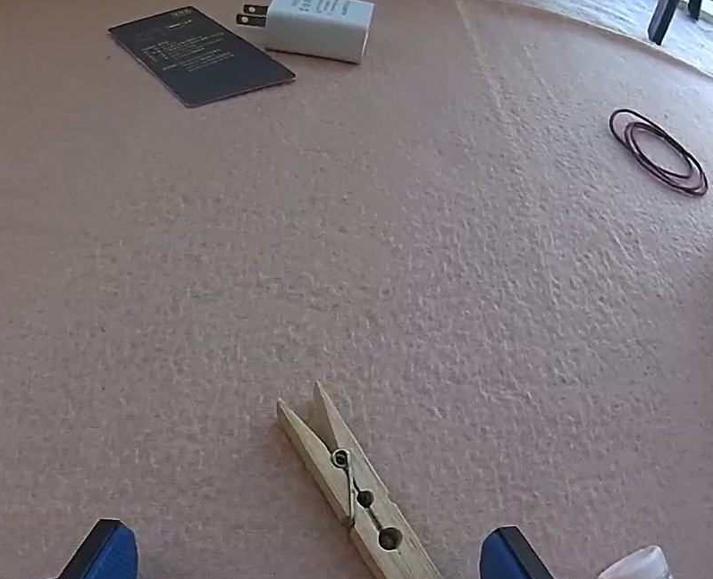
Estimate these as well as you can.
Prompt: Is point [281, 484] in excess of 9 cm from the lens?
(1) No
(2) Yes
Response: 2

Prompt: Is point [33, 182] in excess of 9 cm from the lens?
(1) No
(2) Yes
Response: 2

Prompt: Is point [590, 401] in excess of 30 cm from the lens?
(1) No
(2) Yes
Response: 1

